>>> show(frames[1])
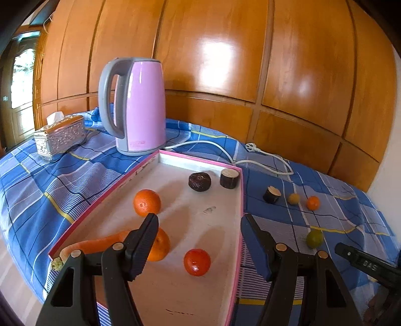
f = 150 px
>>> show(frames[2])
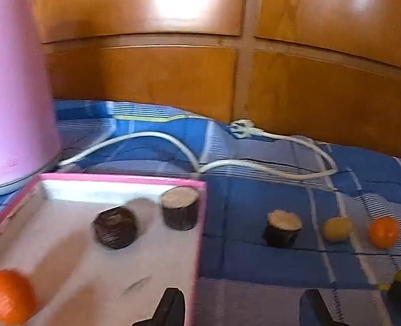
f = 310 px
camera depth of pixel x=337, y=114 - 487 mm
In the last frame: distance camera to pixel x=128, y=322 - 179 mm
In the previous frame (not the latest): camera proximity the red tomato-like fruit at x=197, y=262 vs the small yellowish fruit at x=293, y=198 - the red tomato-like fruit
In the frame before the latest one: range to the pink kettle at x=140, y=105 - 304 mm
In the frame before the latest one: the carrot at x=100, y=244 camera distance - 126 mm
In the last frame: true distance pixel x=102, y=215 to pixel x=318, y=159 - 315 mm
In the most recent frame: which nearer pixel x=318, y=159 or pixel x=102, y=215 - pixel x=102, y=215
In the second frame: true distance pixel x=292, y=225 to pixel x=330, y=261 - 49 mm
